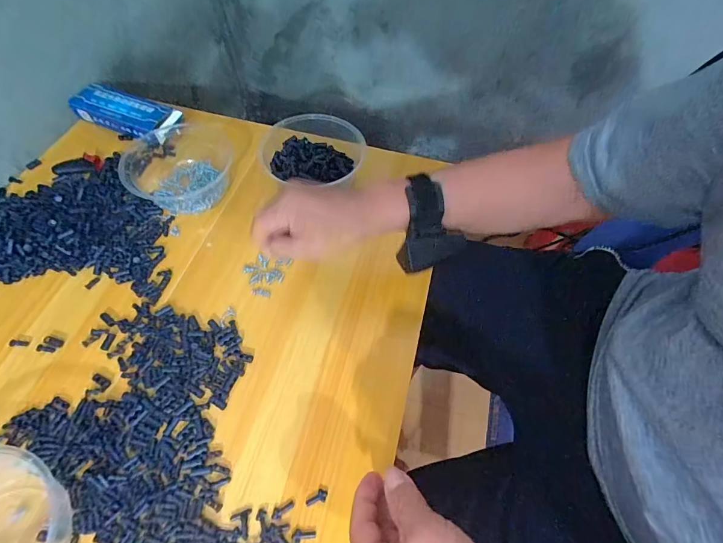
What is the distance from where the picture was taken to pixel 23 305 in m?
0.44

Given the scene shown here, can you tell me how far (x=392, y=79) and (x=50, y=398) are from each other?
78.0cm

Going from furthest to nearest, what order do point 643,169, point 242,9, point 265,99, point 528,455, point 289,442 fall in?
point 265,99 > point 242,9 > point 528,455 > point 289,442 > point 643,169

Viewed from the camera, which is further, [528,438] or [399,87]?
[399,87]

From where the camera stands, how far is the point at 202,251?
480 millimetres

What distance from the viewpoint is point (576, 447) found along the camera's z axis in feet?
1.34

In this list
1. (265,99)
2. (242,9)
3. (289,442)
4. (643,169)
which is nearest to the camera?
(643,169)

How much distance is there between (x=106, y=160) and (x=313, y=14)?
0.46 meters

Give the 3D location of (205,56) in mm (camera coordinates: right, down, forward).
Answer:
(-350, -486, 847)

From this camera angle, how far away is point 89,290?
44.6 centimetres

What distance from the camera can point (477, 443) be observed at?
0.80m

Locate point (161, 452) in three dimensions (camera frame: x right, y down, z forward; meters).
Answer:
(-0.186, 0.169, 0.361)

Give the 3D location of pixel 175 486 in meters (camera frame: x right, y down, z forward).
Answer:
(-0.167, 0.194, 0.349)

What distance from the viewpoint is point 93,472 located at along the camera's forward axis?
1.156 feet

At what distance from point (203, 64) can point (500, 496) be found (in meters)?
0.99

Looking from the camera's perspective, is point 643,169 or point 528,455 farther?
point 528,455

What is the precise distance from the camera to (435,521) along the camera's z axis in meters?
0.24

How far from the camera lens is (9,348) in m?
0.41

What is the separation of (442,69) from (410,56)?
7.6 centimetres

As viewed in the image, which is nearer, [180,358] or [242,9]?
[180,358]

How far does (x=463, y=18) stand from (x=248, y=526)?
74.2 centimetres

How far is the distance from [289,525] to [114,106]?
1.936 ft

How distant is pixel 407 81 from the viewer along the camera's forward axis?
801 millimetres
